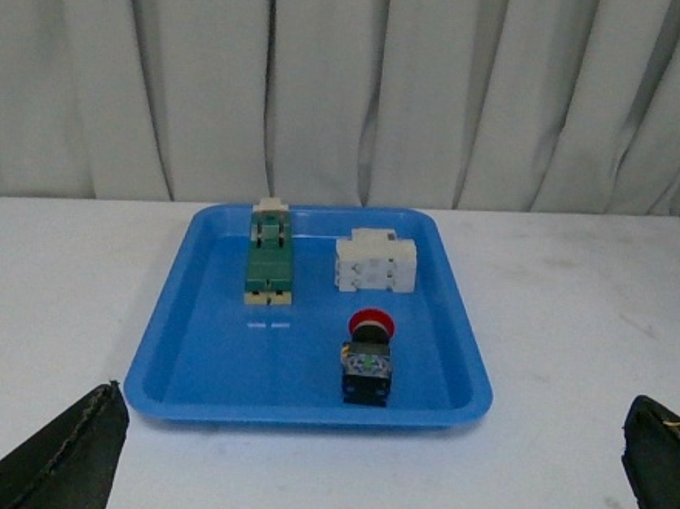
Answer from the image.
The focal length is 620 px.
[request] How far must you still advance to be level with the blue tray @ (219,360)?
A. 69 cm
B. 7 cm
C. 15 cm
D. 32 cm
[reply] D. 32 cm
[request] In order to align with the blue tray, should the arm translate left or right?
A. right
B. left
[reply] B. left
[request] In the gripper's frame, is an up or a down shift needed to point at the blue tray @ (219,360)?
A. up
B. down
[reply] B. down
